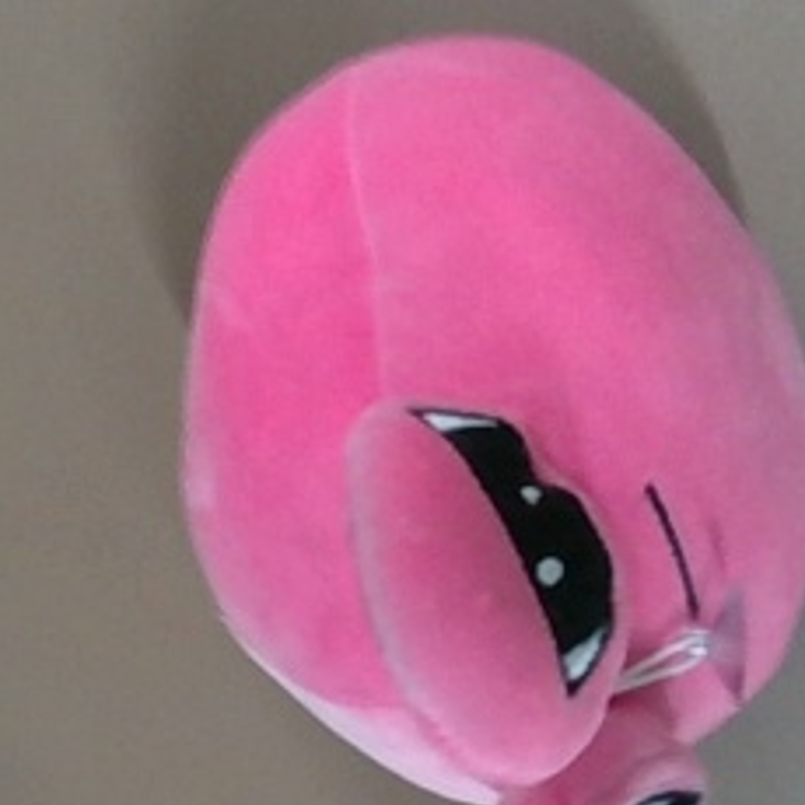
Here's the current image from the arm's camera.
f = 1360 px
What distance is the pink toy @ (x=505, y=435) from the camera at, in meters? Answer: Depth: 0.226 meters.
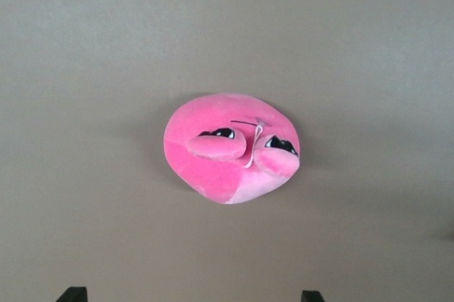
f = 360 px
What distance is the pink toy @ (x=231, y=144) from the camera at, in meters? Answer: Depth: 0.378 meters.
